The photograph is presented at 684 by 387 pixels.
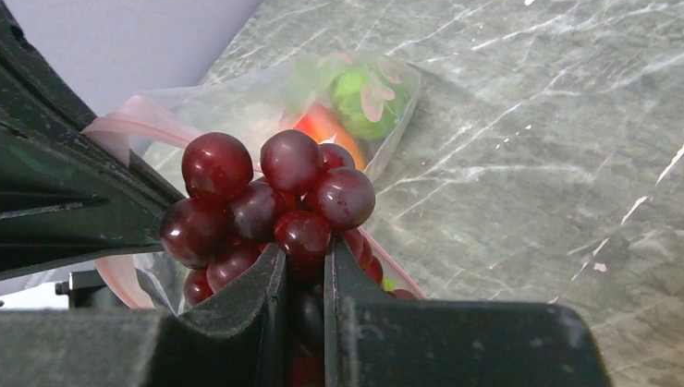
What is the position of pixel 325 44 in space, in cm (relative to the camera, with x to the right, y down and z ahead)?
(-2.0, -18.0, 48.4)

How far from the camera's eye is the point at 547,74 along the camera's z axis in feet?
1.189

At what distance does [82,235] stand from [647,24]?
430 mm

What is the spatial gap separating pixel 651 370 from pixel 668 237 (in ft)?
0.304

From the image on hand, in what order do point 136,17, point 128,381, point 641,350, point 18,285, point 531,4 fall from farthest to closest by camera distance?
point 136,17 → point 531,4 → point 18,285 → point 641,350 → point 128,381

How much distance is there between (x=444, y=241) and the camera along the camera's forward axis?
35.5 centimetres

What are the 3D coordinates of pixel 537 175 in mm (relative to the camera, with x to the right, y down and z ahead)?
(163, -16, 340)

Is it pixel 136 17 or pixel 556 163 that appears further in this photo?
pixel 136 17

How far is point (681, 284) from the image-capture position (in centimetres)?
28.0

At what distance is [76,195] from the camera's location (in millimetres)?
121

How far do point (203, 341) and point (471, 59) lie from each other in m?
0.410

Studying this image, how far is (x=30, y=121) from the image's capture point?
0.101 m

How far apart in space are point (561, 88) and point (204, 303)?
1.204ft

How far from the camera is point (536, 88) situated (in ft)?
1.190

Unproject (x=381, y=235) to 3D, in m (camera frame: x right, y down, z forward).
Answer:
(0.037, 0.040, 0.381)

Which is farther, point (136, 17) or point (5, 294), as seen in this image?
point (136, 17)

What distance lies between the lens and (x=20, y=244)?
125 mm

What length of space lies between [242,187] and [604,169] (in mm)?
307

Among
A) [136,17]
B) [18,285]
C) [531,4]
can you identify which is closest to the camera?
[18,285]

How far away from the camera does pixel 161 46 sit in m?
0.523

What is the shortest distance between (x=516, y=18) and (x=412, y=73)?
109 mm

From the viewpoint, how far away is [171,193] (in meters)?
0.142

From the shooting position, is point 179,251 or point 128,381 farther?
point 179,251
